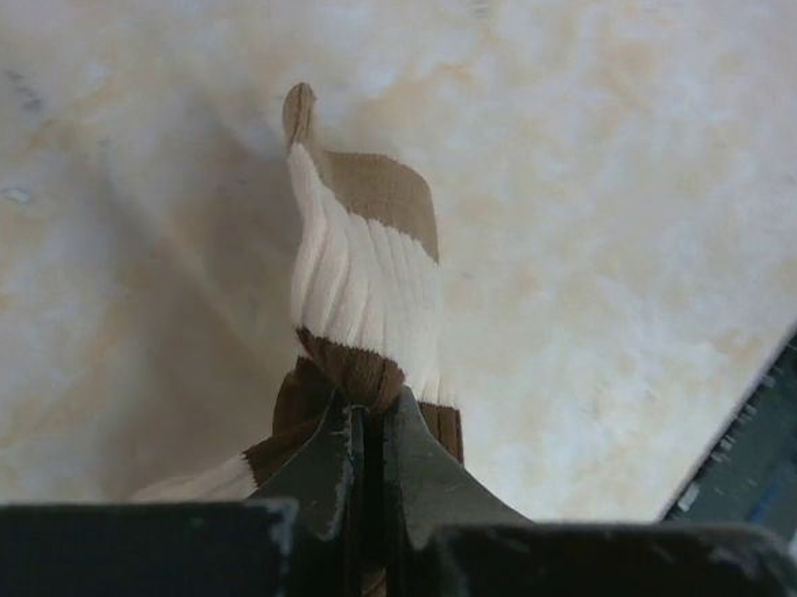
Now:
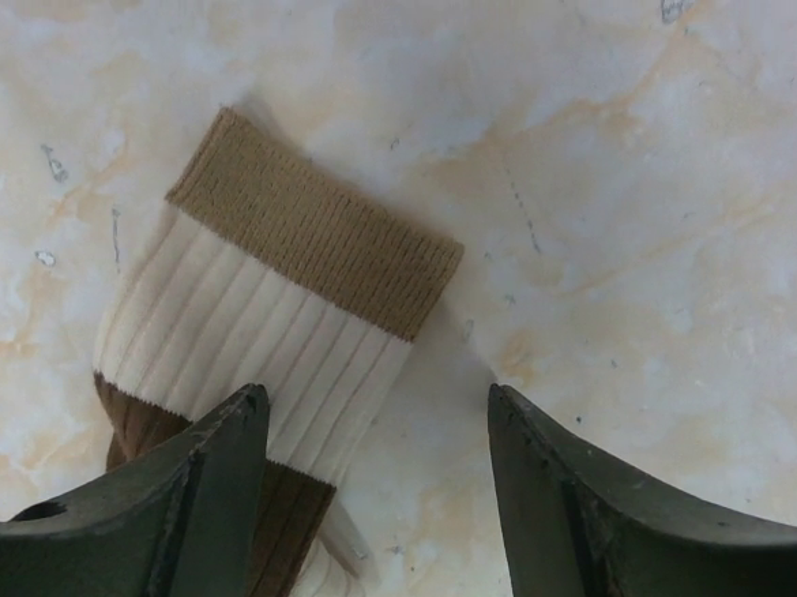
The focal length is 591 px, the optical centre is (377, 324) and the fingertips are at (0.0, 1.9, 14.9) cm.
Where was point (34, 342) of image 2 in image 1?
[6, 294]
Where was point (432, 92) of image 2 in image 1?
[361, 49]
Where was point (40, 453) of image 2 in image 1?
[19, 424]
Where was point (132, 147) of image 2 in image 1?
[117, 78]
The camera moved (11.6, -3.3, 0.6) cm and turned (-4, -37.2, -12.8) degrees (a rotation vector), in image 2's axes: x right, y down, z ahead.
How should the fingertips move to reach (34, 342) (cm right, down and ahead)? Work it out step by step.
Same point in image 1: (6, 294)
Lens distortion: small
Corrected for the turn = (6, 294) rotated by (4, 37.2, 12.8) degrees = (443, 229)
Parallax in x = 443 − 34 = 409 px
Pixels from centre = 443 − 377 = 66 px
Depth = (focal length × move right − pixels from centre × move ahead) / parallax = (591 × 11.6 − 66 × 0.6) / 409 = (6855.6 − 39.6) / 409 = 6816 / 409 = 16.7 cm
Right of the camera = (x − centre x) × depth / focal length = (34 − 377) × 16.7 / 591 = -9.7 cm
Down from the camera = (y − centre y) × depth / focal length = (342 − 324) × 16.7 / 591 = 0.5 cm
Offset = (right, down, depth) − fingertips = (-9.7, 0.5, 16.7) − (0.0, 1.9, 14.9) = (-9.7, -1.4, 1.8) cm
Between the fingers? no
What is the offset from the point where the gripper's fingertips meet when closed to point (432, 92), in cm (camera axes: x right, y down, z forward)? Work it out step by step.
Same point in image 1: (361, 49)
Lens distortion: small
Corrected for the turn = (361, 49) rotated by (4, 37.2, 12.8) degrees = (907, -34)
Parallax in x = 907 − 432 = 475 px
Pixels from centre = 907 − 377 = 530 px
Depth = (focal length × move right − pixels from centre × move ahead) / parallax = (591 × 11.6 − 530 × 0.6) / 475 = (6855.6 − 318) / 475 = 6537.6 / 475 = 13.8 cm
Right of the camera = (x − centre x) × depth / focal length = (432 − 377) × 13.8 / 591 = 1.3 cm
Down from the camera = (y − centre y) × depth / focal length = (92 − 324) × 13.8 / 591 = -5.4 cm
Offset = (right, down, depth) − fingertips = (1.3, -5.4, 13.8) − (0.0, 1.9, 14.9) = (1.3, -7.3, -1.1) cm
Between the fingers? no
